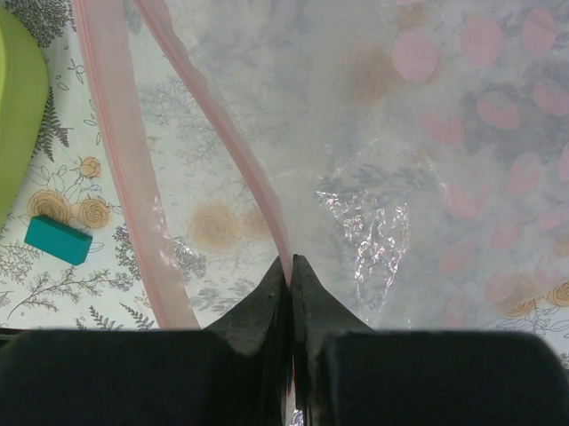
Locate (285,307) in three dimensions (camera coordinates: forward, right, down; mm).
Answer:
(102, 0, 25)

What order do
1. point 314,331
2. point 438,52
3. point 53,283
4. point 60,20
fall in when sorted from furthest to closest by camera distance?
1. point 53,283
2. point 60,20
3. point 438,52
4. point 314,331

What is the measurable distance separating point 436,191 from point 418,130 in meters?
0.051

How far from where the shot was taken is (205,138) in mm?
316

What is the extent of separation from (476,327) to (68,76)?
15.79 inches

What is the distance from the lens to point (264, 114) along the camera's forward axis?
308 mm

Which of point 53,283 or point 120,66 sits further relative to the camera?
point 53,283

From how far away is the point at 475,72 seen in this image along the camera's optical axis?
28.9cm

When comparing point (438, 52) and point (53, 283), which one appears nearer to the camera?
point (438, 52)

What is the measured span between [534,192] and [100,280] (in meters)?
0.376

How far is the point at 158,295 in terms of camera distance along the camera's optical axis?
1.120ft

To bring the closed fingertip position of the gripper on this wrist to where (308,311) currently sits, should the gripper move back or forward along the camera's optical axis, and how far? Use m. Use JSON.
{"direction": "back", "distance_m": 0.059}

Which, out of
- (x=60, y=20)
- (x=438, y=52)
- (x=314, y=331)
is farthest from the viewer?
(x=60, y=20)

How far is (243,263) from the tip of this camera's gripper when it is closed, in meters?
0.187

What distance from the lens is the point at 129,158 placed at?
12.71 inches

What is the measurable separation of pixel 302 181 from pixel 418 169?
9.3 cm

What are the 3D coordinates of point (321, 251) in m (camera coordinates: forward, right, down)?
(0.323, 0.031, 0.033)

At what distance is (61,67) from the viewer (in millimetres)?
316

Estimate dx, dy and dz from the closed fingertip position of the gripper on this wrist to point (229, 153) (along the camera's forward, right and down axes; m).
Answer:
(0.167, -0.047, -0.069)

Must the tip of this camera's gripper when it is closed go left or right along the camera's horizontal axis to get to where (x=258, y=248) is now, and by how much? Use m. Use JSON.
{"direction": "left", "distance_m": 0.025}

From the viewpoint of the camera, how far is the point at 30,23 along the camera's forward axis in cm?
31.2

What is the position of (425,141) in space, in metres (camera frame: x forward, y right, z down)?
(0.301, 0.111, -0.056)

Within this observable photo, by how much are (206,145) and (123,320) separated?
178mm

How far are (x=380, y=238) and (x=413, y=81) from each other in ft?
0.415

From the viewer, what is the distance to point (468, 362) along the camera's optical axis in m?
0.032

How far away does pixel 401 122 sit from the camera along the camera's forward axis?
0.300 metres

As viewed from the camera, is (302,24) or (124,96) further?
(124,96)
